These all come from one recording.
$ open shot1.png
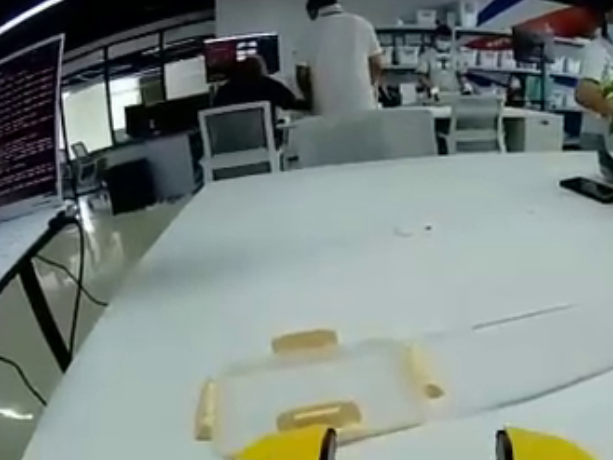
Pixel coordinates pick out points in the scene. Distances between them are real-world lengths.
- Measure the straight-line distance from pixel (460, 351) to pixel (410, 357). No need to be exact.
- approximately 5 cm
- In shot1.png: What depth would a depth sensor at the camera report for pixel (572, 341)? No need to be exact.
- approximately 30 cm
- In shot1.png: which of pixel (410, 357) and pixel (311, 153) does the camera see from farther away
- pixel (311, 153)
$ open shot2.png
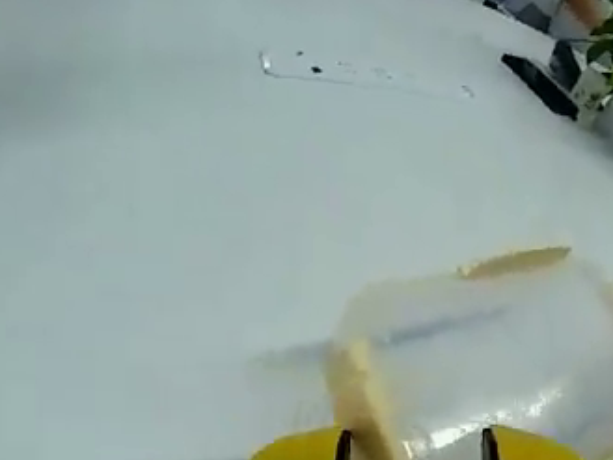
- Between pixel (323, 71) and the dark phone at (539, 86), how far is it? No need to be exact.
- approximately 43 cm
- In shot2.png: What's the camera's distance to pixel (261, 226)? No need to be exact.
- approximately 24 cm
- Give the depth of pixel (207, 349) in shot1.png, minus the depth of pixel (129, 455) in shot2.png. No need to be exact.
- 26 cm
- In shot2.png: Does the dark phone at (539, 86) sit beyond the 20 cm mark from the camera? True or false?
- true
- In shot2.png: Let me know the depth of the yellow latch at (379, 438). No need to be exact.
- approximately 11 cm
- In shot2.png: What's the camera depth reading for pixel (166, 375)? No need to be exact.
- approximately 17 cm
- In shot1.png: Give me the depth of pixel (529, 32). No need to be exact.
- approximately 353 cm
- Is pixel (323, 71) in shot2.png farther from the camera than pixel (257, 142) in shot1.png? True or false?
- false
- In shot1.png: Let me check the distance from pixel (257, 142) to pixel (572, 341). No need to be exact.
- approximately 230 cm
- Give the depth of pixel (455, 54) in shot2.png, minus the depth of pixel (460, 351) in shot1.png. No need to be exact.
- 20 cm
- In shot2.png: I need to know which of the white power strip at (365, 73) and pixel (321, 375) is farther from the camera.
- the white power strip at (365, 73)
